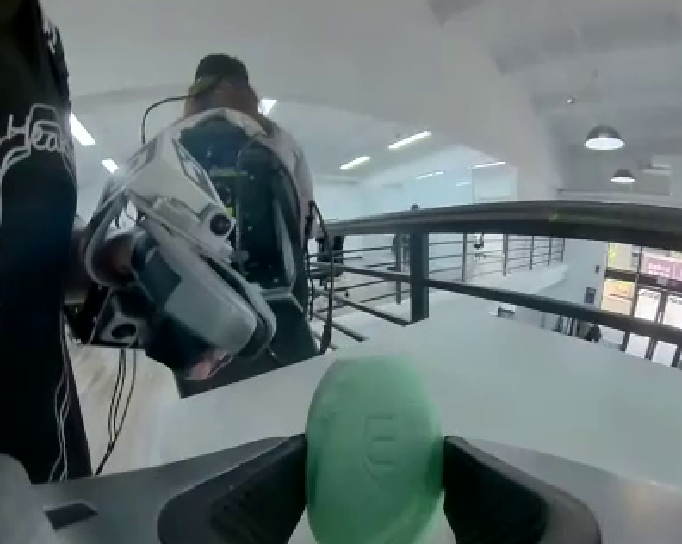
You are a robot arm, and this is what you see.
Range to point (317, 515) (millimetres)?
70 mm
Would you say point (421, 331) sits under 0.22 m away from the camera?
no
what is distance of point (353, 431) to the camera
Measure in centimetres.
8.0 cm
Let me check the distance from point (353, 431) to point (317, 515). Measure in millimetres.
36 mm
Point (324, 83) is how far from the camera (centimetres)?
272.3 cm
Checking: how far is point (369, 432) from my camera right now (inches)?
3.1 in
